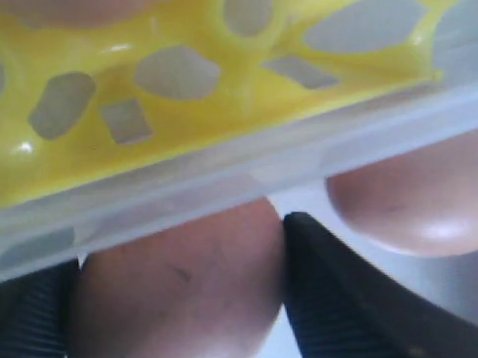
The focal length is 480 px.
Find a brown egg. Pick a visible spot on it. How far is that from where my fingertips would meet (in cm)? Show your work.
Where the fingertips would meet: at (178, 252), depth ≈ 12.0 cm
Brown egg: at (183, 298), depth ≈ 9.3 cm
Ahead = object depth − fingertip depth = 9.3 − 12.0 = -2.7 cm
Right of the fingertips ≈ 0.1 cm
Down from the fingertips ≈ 0.1 cm
Straight-line distance = √(ahead² + right² + down²) = √((-2.7)² + 0.1² + 0.1²) = 2.7 cm
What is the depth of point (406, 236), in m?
0.108
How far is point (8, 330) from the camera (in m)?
0.076
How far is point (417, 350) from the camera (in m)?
0.063
